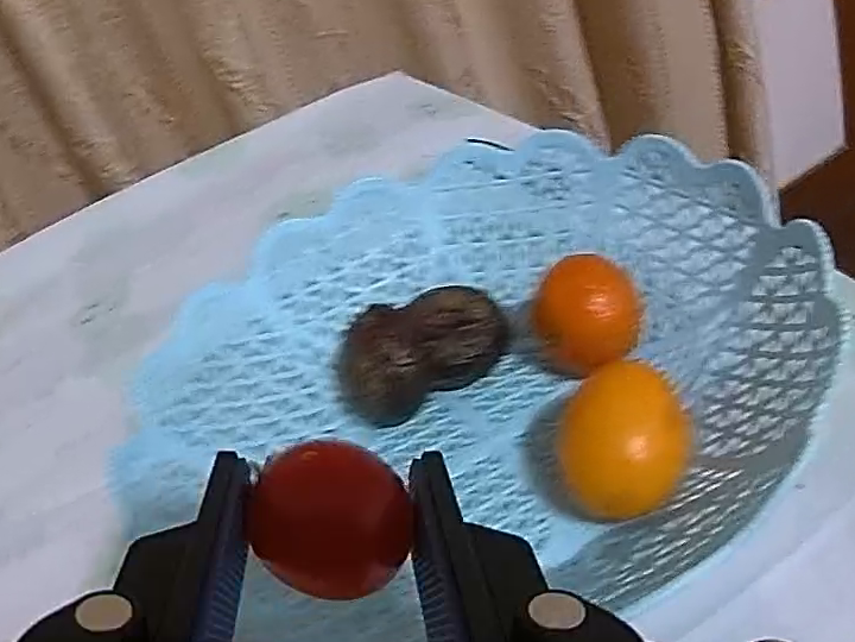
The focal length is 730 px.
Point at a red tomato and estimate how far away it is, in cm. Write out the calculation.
Location: (327, 520)
Edge pixels: (263, 471), (398, 568)
Apparent size = √((398 - 263)² + (568 - 471)²) = 166 px
True size ≈ 2.7 cm
Depth = focal length × true size / apparent size = 730 × 2.7 / 166 = 11.9 cm
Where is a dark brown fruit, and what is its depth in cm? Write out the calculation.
Location: (458, 326)
Edge pixels: (445, 286), (476, 379)
Apparent size = √((476 - 445)² + (379 - 286)²) = 98 px
True size ≈ 3.5 cm
Depth = focal length × true size / apparent size = 730 × 3.5 / 98 = 26.1 cm
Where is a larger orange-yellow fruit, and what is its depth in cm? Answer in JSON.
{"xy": [624, 445], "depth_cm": 17.1}
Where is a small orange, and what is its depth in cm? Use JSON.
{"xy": [583, 315], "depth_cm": 21.9}
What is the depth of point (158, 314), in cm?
39.5
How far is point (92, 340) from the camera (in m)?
0.400
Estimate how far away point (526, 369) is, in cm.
24.7
